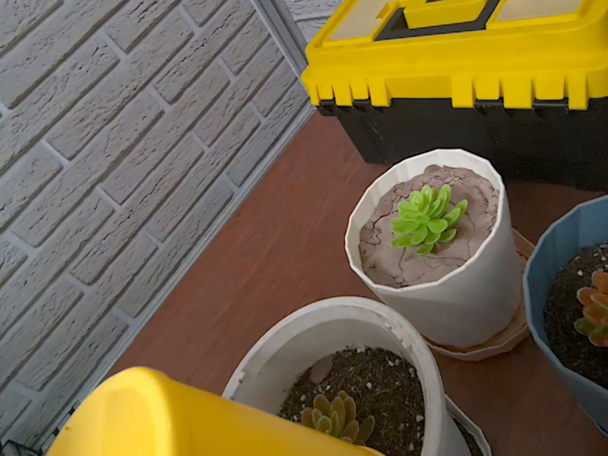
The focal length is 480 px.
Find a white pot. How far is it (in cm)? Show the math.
Location: (457, 307)
Edge pixels: (352, 268), (512, 237)
Size in pixels = sqrt((512 - 352)**2 + (268 - 237)**2) = 163 px
Actual size ~ 13.3 cm
Distance = focal length * actual size / size in pixels = 480 * 13.3 / 163 = 39.2 cm
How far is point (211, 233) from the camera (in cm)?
86.1
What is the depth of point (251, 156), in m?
0.896
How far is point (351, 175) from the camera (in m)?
0.696
